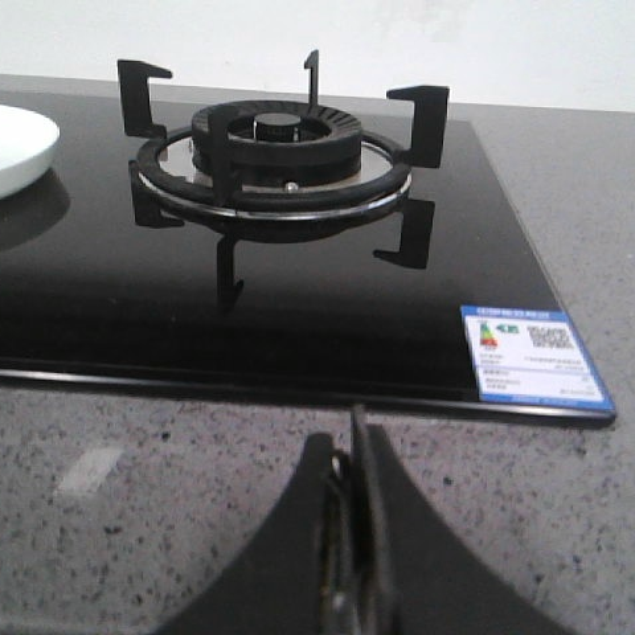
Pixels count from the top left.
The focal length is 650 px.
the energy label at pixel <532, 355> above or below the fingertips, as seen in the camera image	above
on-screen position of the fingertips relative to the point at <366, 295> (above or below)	below
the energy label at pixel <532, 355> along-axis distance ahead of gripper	5 in
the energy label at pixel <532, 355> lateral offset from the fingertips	right by 3 in
